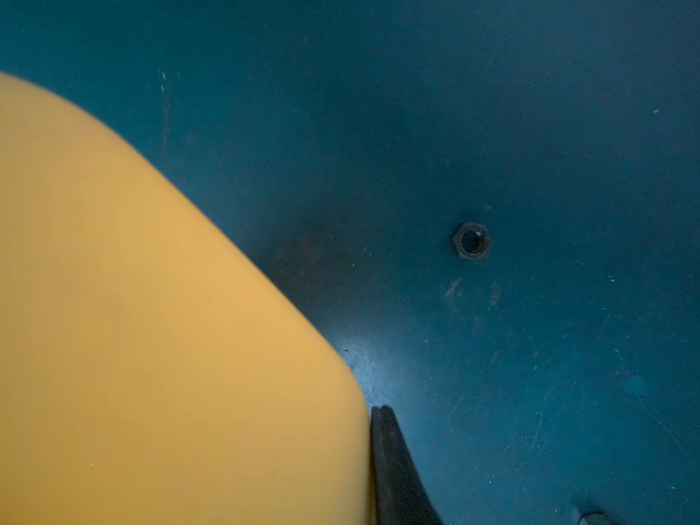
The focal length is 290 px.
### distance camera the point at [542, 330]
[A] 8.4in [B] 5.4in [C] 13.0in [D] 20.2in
A

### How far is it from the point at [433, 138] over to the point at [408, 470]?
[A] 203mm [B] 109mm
A

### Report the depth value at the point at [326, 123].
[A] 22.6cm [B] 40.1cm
A

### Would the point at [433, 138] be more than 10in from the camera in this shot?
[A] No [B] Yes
A

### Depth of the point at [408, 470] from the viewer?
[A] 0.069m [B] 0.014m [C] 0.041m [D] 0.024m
A

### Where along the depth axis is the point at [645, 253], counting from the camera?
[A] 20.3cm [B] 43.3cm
A

